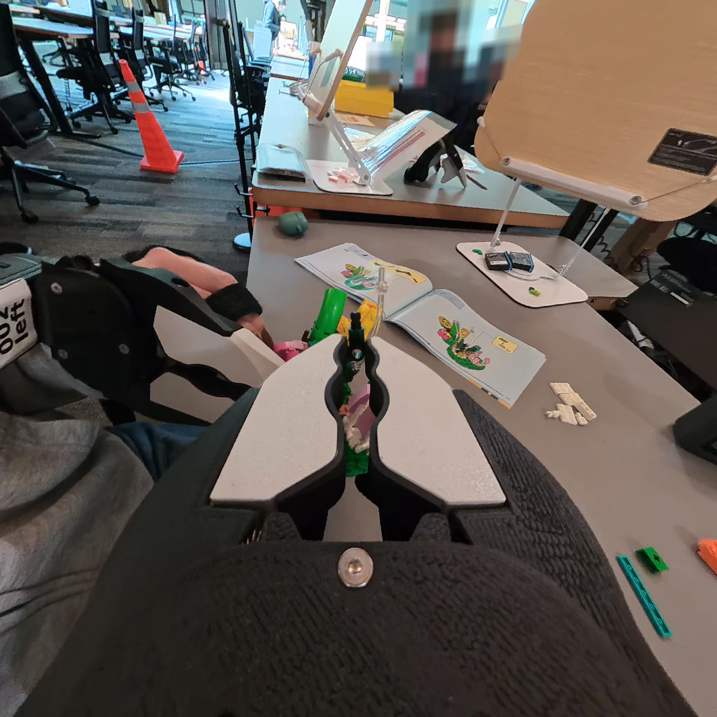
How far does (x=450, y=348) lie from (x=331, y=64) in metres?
0.510

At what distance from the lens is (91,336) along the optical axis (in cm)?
16.6

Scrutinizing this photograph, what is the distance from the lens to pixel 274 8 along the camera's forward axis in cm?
457.3

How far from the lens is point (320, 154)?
833 millimetres

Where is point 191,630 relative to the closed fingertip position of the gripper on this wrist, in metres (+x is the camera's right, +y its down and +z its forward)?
(-0.023, 0.047, -0.101)

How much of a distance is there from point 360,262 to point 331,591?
519mm

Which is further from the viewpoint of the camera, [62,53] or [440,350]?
[62,53]

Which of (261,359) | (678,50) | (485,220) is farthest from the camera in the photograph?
(485,220)

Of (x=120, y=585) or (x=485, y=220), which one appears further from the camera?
(x=485, y=220)

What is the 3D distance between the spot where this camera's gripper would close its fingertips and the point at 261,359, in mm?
56

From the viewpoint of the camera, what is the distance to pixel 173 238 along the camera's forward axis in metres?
1.893

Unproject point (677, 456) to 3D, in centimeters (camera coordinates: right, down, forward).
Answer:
(34.6, 10.6, 32.6)

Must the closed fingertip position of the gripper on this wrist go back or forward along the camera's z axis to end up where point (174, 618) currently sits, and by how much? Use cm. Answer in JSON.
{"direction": "back", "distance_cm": 10.0}

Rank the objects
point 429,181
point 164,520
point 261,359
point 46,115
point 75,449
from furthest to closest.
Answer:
point 46,115 → point 429,181 → point 75,449 → point 261,359 → point 164,520

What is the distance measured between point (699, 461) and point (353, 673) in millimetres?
473

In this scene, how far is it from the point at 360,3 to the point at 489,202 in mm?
452

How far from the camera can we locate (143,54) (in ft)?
12.936

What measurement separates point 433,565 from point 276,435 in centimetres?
4.7

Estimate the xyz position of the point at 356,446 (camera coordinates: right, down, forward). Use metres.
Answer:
(-0.001, 0.045, 0.154)

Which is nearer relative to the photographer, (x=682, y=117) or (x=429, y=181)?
(x=682, y=117)

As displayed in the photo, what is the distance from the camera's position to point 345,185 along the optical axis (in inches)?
25.31

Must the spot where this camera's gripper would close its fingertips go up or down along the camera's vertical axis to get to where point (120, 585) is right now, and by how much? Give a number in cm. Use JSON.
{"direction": "down", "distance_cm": 4.7}

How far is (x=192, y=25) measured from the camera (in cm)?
496.1

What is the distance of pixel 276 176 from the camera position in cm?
63.4

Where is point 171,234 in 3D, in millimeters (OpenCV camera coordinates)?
(-1189, -789, 1911)

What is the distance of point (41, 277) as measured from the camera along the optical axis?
156 mm

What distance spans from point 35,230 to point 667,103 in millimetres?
2660
